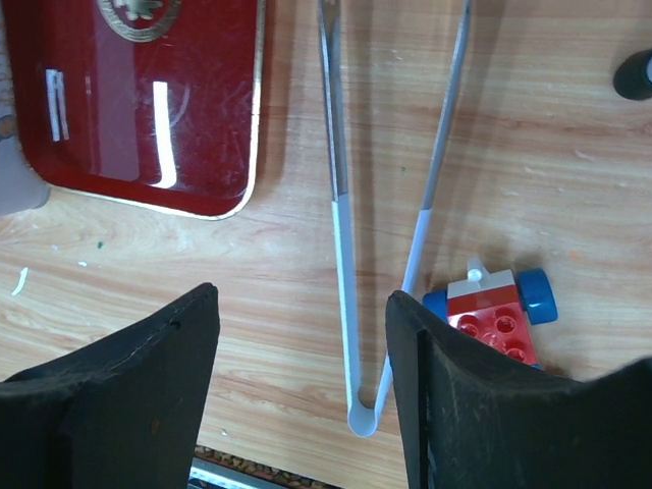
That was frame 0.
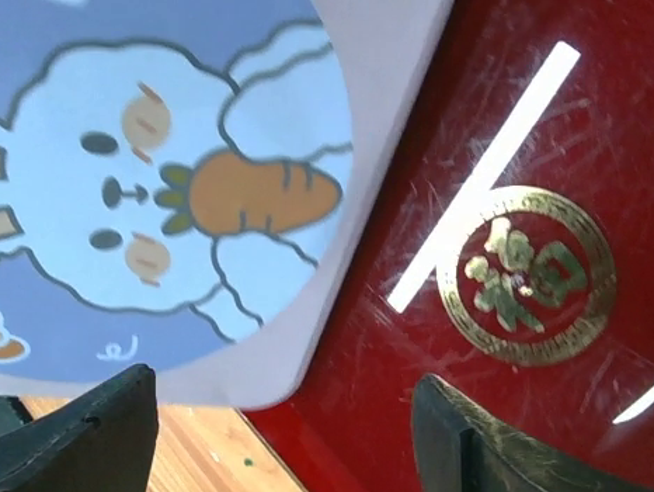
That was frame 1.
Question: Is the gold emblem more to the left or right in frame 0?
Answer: left

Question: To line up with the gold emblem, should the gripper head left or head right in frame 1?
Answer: right

